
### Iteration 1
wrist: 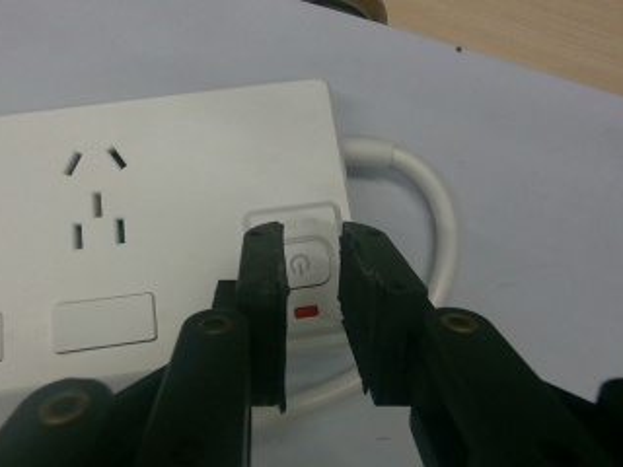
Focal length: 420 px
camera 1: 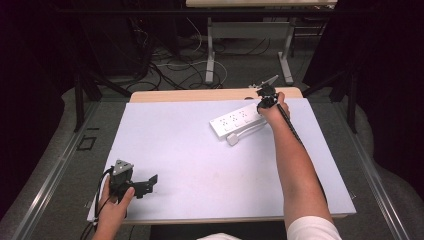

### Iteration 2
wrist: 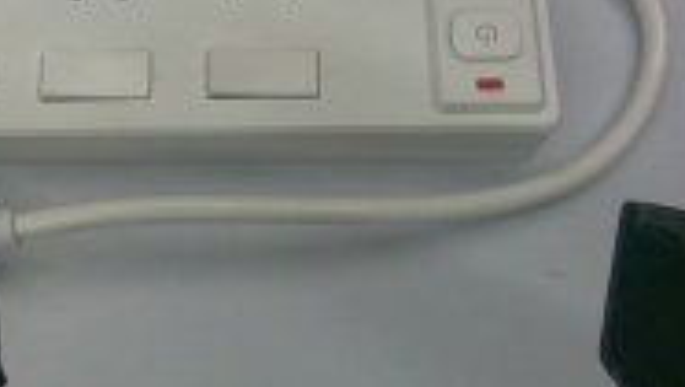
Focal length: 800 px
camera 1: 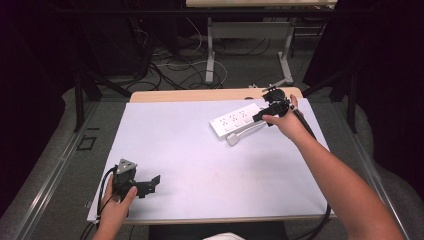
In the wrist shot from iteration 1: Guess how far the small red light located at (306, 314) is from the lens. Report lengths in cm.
12.1 centimeters

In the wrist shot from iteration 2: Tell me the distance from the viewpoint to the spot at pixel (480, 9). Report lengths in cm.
21.8 centimeters

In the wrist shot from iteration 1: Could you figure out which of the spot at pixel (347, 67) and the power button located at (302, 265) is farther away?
The spot at pixel (347, 67)

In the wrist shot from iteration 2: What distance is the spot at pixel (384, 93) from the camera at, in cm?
21.1 centimeters

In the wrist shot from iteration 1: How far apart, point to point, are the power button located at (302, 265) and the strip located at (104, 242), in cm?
6.0 centimeters

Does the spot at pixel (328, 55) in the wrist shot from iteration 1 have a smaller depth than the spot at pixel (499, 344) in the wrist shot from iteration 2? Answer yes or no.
Yes

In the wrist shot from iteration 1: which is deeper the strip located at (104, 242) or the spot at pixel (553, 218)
The spot at pixel (553, 218)

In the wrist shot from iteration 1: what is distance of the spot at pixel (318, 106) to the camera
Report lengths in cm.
13.6 centimeters

